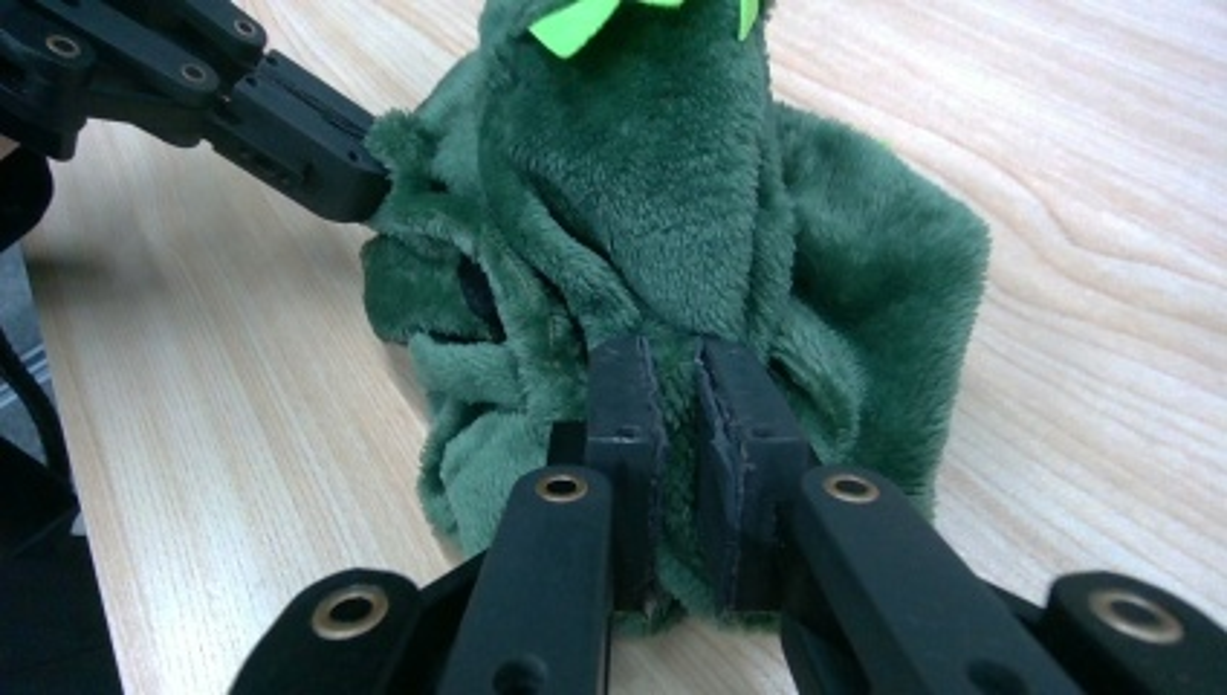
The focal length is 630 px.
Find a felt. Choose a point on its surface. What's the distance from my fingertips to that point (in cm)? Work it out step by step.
Where the fingertips would meet: at (662, 383), depth ≈ 11.2 cm
Felt: at (623, 198), depth ≈ 11.8 cm
Ahead = object depth − fingertip depth = 11.8 − 11.2 = 0.6 cm
Right of the fingertips ≈ -0.7 cm
Down from the fingertips ≈ -3.4 cm
Distance = √(ahead² + right² + down²) = √(0.6² + (-0.7)² + (-3.4)²) = 3.5 cm
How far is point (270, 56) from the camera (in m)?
0.16
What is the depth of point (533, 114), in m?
0.12
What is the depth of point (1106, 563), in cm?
12.3
